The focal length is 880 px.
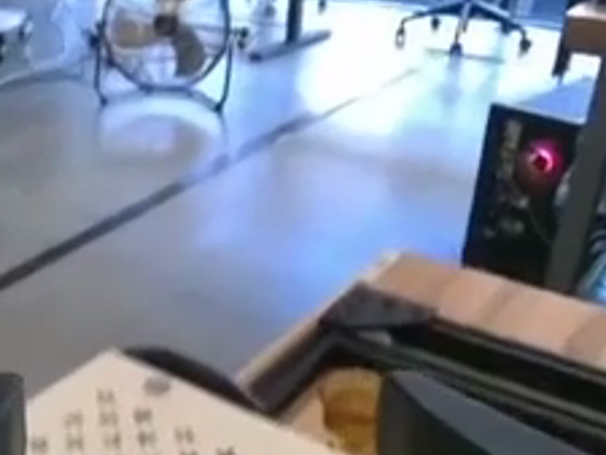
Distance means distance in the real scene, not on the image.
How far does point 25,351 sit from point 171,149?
4.515 feet

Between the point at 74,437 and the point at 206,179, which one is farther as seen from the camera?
the point at 206,179

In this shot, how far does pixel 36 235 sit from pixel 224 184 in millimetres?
703

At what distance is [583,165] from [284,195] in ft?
4.19

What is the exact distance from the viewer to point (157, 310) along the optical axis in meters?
2.19

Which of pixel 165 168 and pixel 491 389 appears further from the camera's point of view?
pixel 165 168

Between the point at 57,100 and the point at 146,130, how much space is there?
22.05 inches

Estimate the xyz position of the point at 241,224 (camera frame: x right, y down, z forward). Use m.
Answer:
(-0.198, -0.008, 2.683)

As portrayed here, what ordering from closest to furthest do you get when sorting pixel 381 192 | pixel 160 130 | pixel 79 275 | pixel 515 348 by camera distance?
pixel 515 348 → pixel 79 275 → pixel 381 192 → pixel 160 130

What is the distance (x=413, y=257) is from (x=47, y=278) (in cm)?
172.9

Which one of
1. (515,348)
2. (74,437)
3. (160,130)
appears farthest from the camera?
(160,130)

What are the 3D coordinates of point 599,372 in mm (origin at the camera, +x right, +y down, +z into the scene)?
(180, 91, 585)

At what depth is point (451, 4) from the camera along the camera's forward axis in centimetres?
474.9

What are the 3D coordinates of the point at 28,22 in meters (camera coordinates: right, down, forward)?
(-1.432, -1.075, 4.424)

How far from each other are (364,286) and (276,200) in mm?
2215

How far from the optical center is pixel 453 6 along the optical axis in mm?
4712

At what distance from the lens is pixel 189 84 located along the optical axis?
11.981 feet

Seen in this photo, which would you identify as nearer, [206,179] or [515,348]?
[515,348]

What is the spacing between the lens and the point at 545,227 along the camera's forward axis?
2309 mm

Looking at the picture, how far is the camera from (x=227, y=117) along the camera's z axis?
3561 millimetres

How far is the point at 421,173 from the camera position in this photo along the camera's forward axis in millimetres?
3146

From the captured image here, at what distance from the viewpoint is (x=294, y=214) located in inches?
109.15

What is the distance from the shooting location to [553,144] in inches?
89.05
